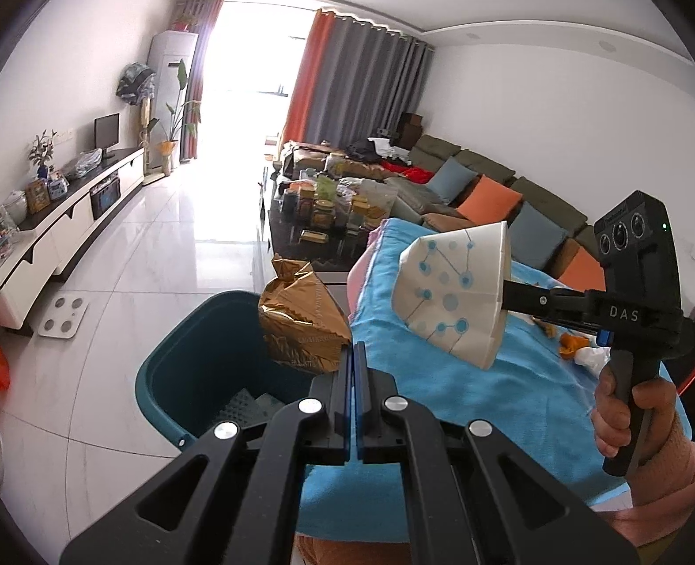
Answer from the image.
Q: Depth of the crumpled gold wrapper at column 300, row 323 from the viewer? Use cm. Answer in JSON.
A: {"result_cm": 12.1}
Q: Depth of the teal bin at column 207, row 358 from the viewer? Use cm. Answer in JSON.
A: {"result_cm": 27.4}
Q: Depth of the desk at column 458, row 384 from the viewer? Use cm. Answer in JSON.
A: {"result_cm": 19.8}
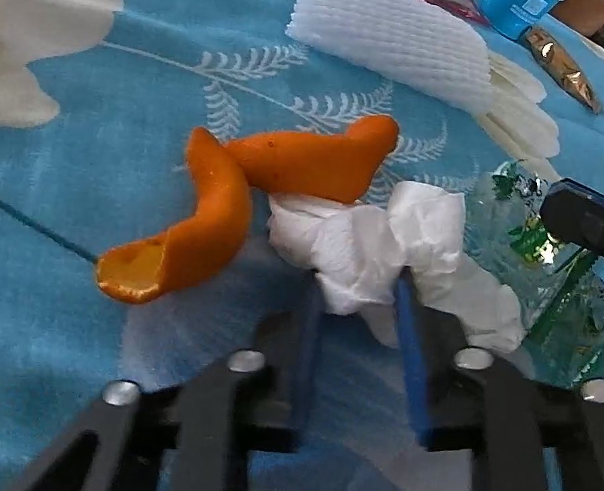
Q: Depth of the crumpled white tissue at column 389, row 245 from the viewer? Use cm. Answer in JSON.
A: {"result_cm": 11.3}
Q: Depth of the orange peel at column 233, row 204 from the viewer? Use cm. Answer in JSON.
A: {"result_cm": 10.2}
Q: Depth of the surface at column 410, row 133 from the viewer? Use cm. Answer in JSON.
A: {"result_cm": 16.8}
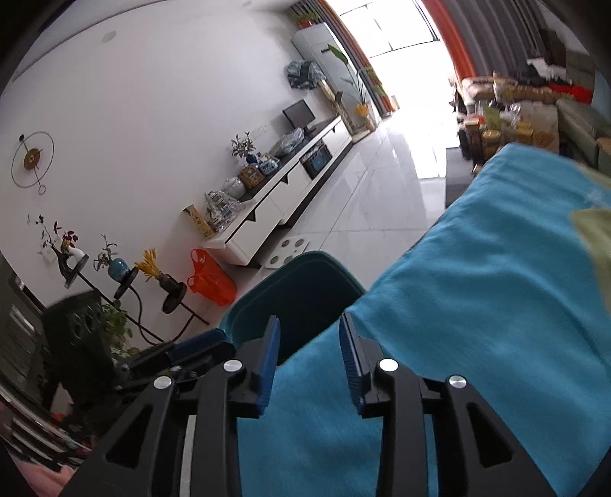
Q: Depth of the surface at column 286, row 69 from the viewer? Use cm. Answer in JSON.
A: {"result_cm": 195.8}
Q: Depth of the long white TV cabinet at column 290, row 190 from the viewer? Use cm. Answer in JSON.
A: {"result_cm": 171.0}
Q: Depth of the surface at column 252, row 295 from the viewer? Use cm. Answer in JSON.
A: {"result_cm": 34.7}
